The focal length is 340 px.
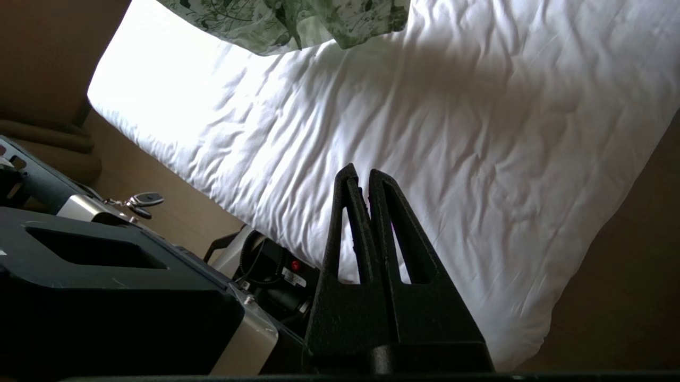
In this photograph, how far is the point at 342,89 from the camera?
704 millimetres

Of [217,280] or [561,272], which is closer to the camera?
[217,280]

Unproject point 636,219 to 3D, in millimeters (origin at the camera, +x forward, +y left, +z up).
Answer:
(1066, -942, -87)

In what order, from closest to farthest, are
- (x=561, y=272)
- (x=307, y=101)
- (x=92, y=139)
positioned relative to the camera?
1. (x=561, y=272)
2. (x=307, y=101)
3. (x=92, y=139)

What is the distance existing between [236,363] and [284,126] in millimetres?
476

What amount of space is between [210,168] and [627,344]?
132.2 centimetres

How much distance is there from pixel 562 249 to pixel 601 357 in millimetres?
764

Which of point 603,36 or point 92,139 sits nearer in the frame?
point 603,36

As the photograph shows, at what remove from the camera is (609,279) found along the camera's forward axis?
1067mm

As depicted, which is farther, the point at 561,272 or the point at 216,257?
the point at 216,257

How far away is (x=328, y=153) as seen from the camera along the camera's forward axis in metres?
0.695

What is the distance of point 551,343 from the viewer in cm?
109.0

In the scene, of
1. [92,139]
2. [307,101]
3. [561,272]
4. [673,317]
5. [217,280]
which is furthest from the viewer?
[92,139]

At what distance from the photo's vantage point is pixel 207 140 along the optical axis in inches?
29.99

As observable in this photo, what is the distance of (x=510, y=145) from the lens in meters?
0.612

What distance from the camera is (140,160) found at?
1513 mm

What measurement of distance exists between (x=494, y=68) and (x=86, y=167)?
166.9cm

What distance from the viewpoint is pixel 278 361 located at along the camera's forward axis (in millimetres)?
397

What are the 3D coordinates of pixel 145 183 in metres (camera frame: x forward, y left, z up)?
(1.490, 0.849, 0.039)

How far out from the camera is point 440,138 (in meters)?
0.643

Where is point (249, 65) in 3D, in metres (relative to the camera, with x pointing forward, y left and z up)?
(0.763, 0.201, 0.285)

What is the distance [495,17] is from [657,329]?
42.56 inches

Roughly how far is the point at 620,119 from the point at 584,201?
155 millimetres
